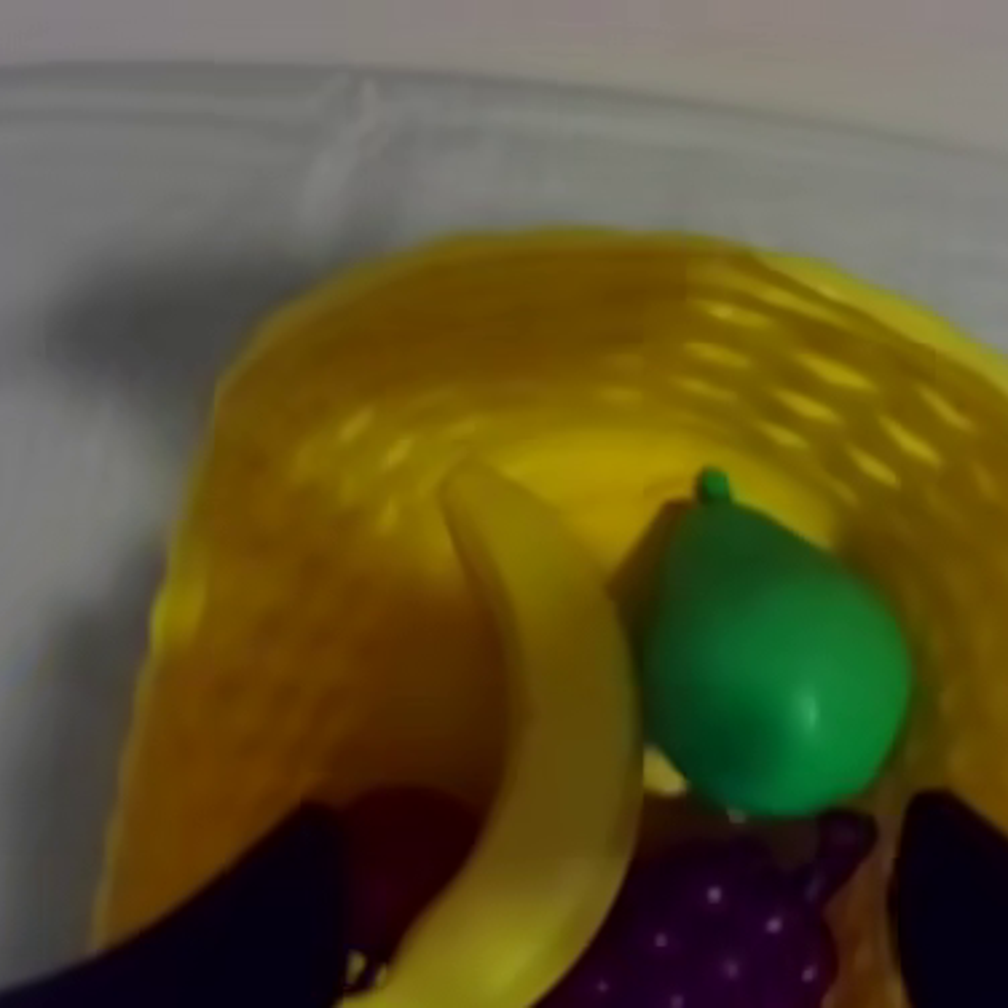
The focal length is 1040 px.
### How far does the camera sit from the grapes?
approx. 20.8 centimetres

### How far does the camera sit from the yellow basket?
approx. 19.6 centimetres

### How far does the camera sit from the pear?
approx. 21.6 centimetres

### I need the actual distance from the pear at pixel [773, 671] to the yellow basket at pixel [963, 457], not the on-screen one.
approx. 6.0 centimetres

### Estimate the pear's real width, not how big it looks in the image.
approx. 6.5 centimetres

